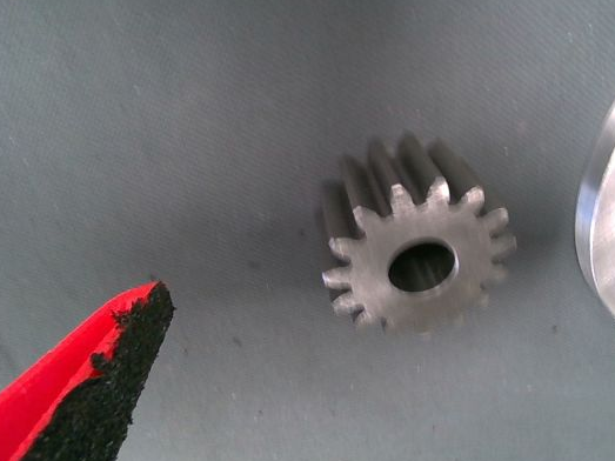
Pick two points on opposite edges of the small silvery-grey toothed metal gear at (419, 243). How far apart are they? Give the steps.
Physical size ≈ 4.4 cm
Edges: (419, 142), (419, 331)
Size in the image = 331 - 142 = 189 px
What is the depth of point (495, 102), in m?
0.109
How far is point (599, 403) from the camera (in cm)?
18.0
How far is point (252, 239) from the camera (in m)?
0.117
